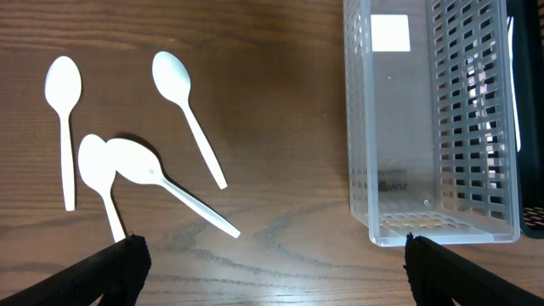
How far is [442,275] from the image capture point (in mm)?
75

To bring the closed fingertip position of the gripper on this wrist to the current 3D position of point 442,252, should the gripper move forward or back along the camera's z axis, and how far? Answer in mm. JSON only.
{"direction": "back", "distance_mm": 17}

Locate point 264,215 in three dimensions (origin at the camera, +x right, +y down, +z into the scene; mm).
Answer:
(-10, 69, 305)

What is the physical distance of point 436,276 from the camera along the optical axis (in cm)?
7.8

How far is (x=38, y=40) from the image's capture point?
0.983ft

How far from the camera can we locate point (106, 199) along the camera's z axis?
0.964 feet

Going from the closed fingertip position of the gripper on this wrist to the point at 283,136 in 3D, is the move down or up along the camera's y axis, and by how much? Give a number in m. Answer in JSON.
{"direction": "up", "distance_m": 0.053}

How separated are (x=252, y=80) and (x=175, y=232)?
0.616ft

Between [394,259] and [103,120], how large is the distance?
1.181 feet

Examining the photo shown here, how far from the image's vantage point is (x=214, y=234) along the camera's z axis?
0.300 m

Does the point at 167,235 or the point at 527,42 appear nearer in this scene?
the point at 167,235

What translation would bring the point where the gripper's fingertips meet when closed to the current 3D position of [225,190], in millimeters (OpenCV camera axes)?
(-52, 8, 209)

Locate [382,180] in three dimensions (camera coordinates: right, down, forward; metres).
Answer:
(0.123, 0.031, 0.315)

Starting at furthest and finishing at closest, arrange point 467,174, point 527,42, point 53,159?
point 527,42
point 53,159
point 467,174

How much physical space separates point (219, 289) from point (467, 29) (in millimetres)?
370

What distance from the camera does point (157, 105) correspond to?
304 mm

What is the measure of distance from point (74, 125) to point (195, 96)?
0.134 metres

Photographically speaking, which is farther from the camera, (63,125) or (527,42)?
(527,42)

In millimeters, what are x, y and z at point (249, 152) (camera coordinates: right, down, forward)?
(-27, -1, 308)

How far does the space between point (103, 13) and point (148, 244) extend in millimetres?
261

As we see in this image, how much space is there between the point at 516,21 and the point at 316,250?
360 millimetres

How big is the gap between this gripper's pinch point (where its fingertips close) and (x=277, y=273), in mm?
229

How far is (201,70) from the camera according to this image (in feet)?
1.016

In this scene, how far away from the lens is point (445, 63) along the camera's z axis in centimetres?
30.2

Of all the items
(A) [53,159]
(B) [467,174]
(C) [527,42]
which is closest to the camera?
(B) [467,174]

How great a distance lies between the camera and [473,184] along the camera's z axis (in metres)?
0.269
